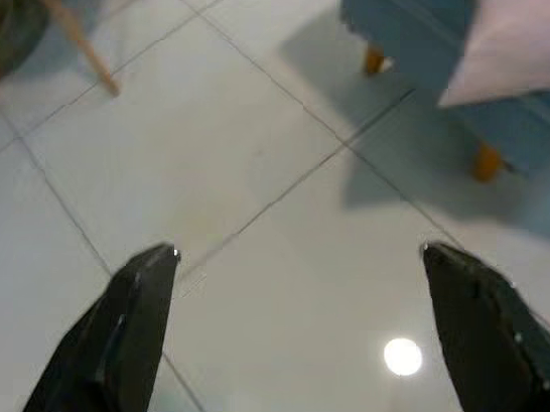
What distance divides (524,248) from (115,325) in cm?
92.2

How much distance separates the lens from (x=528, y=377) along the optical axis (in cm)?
6.6

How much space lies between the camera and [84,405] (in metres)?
0.066

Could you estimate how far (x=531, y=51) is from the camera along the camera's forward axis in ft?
1.438

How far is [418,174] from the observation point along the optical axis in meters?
0.896

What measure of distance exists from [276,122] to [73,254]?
0.541 meters

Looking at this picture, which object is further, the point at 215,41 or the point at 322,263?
the point at 215,41

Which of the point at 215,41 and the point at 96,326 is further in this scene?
the point at 215,41

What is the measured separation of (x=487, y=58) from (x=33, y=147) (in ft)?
3.232

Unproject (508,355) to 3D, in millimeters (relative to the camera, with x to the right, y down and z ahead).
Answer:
(41, 26, 71)

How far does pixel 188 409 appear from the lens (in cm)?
77.2

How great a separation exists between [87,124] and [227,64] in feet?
1.229

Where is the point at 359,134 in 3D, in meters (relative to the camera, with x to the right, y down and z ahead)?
(0.191, -0.163, 0.943)

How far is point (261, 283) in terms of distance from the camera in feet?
2.767

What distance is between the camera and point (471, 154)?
904mm

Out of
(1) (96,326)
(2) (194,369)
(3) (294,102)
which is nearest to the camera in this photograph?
(1) (96,326)

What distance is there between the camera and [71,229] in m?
0.914

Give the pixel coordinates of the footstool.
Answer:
(422, 36)
